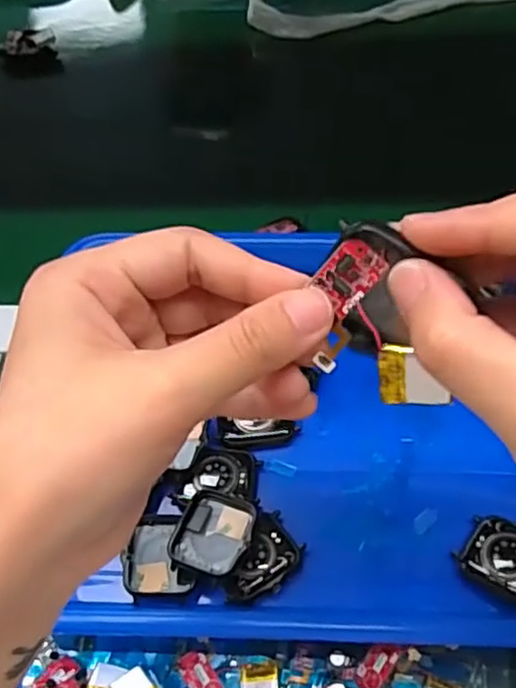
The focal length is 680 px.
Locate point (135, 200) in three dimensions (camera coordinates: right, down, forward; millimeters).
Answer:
(-352, -398, 1983)

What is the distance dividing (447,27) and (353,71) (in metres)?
0.27

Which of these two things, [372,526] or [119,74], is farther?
[119,74]

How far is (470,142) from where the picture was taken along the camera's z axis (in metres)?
2.12

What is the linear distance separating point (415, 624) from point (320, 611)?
4.6cm

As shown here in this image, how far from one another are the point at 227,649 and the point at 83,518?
188mm

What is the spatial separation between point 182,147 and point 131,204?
21.3 cm

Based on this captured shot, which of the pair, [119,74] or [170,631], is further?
[119,74]

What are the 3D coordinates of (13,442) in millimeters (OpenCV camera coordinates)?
(-62, 25, 168)

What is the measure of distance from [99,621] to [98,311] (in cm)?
18.8

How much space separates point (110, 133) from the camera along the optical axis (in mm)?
1846

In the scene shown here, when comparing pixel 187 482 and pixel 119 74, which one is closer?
pixel 187 482

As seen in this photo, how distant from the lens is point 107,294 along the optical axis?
0.19 meters

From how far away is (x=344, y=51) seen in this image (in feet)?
6.58

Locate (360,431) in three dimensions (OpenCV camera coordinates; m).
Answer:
(0.056, 0.050, 0.371)

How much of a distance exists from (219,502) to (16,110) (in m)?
1.53

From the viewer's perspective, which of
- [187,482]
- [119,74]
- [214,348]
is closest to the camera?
[214,348]

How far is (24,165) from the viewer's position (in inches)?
68.20

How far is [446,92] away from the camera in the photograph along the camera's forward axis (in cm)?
206.1

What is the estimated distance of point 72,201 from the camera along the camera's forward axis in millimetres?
1870

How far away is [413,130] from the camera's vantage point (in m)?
2.12

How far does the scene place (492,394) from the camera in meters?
0.17

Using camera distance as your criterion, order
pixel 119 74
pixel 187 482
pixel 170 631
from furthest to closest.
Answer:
pixel 119 74 > pixel 187 482 > pixel 170 631
